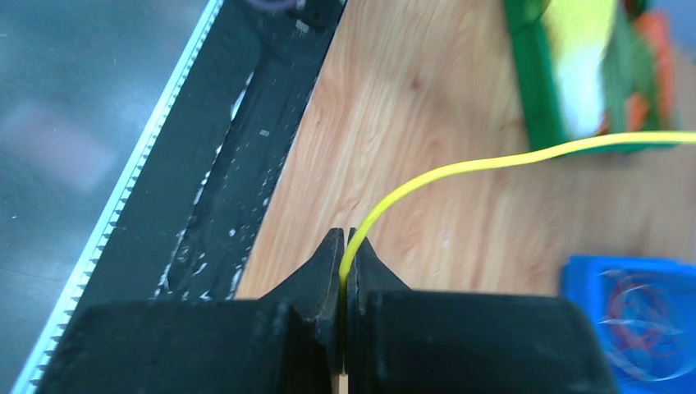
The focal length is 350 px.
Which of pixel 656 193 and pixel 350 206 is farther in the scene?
pixel 656 193

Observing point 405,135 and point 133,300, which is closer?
point 133,300

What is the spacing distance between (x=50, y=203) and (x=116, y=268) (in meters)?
0.076

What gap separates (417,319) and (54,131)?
37.4cm

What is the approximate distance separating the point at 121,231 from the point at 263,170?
0.452ft

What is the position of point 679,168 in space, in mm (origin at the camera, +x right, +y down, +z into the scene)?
(586, -46, 609)

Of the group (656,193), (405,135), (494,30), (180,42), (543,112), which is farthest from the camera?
(656,193)

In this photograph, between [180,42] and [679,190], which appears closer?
[180,42]

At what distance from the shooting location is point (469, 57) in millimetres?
475

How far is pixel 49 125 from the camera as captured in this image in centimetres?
29.8

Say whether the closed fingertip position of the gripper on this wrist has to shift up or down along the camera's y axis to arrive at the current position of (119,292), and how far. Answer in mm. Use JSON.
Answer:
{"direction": "down", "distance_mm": 66}

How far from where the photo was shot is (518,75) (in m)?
0.495

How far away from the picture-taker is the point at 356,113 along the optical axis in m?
0.406

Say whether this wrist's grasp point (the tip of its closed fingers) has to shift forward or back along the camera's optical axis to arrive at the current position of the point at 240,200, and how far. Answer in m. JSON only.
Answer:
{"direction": "forward", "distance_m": 0.197}

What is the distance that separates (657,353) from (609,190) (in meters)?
0.247

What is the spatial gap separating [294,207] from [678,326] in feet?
1.941

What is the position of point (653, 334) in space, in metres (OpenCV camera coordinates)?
(0.456, 0.206, 0.515)

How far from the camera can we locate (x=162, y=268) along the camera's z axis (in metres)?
0.313

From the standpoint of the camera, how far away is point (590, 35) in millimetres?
425

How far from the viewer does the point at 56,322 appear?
0.925 ft

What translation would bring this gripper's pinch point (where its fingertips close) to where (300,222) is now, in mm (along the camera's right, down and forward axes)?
(-39, 11, 218)

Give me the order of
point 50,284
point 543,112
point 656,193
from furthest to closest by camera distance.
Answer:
point 656,193 → point 543,112 → point 50,284

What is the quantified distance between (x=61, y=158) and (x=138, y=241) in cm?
9.4

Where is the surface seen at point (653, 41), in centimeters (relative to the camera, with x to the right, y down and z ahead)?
(43.3, -21.5, 48.8)

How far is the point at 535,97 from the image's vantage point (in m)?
0.466

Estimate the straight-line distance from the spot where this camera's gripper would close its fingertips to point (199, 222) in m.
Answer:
0.222

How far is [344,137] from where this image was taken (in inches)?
15.61
